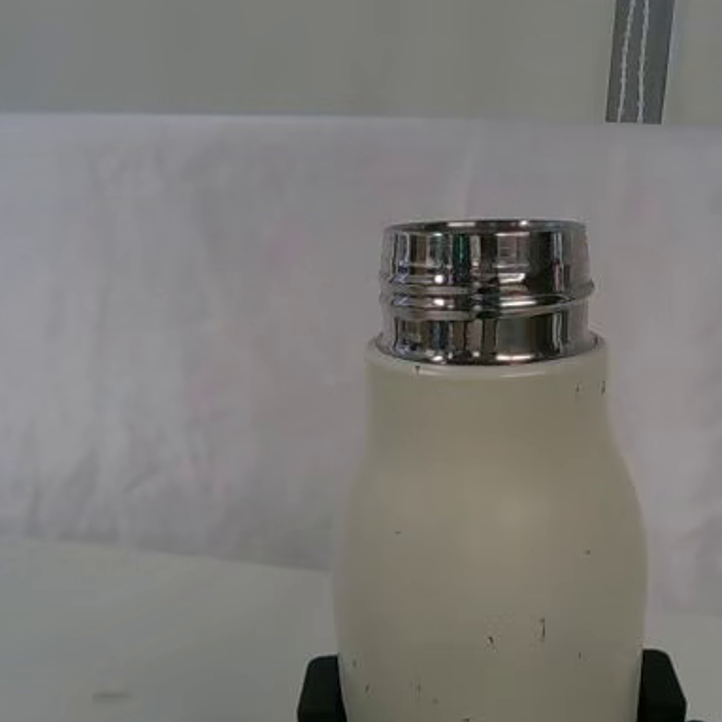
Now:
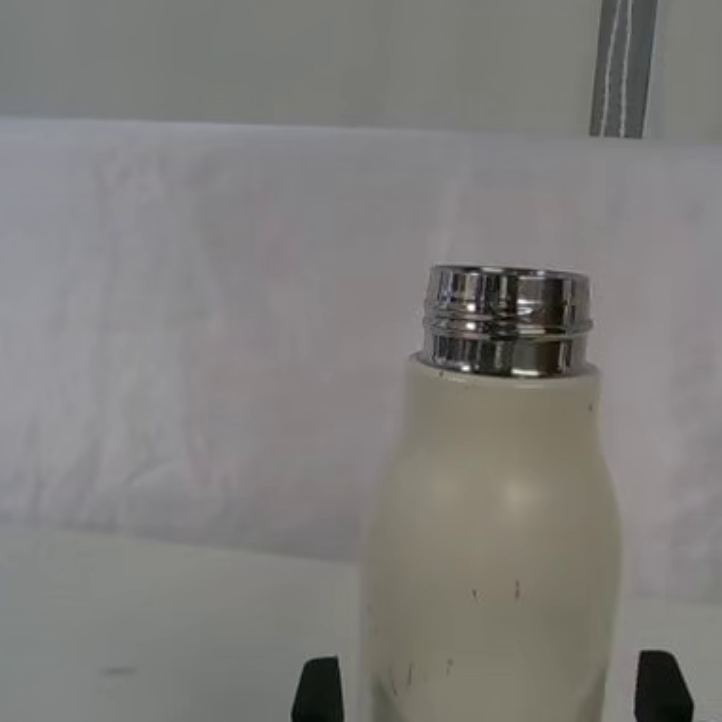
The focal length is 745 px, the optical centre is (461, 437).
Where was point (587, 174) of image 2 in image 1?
[604, 161]
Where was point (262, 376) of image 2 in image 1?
[265, 378]
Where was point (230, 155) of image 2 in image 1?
[229, 148]
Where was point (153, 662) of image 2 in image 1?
[146, 685]
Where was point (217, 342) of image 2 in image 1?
[218, 343]
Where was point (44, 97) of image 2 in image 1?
[44, 94]
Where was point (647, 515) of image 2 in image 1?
[670, 522]
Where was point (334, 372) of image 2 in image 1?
[339, 374]
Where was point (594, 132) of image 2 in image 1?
[610, 119]
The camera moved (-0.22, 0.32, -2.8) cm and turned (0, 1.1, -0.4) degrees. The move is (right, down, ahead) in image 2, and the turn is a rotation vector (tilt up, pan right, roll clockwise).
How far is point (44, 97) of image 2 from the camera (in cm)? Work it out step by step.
Match in image 1: (44, 94)
Lens distortion: small
Corrected for the turn = (44, 94) rotated by (0, -1.1, 0.4) degrees = (27, 87)
Shift in x = 27 - 44 = -17 px
Pixels from centre = 27 - 461 = -434 px
Depth = (focal length * move right - pixels from centre * move ahead) / shift = (745 * (-0.22) - (-434) * (-2.8)) / (-17) = (-163.9 - 1215.2) / (-17) = -1379.1 / (-17) = 81.1 cm
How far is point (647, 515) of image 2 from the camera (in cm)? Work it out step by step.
Match in image 1: (670, 522)
Lens distortion: small
Corrected for the turn = (670, 522) rotated by (0, -1.1, 0.4) degrees = (654, 523)
Shift in y = 523 - 515 = 8 px, too small to triangulate
Estimated depth ≈ 56.1 cm
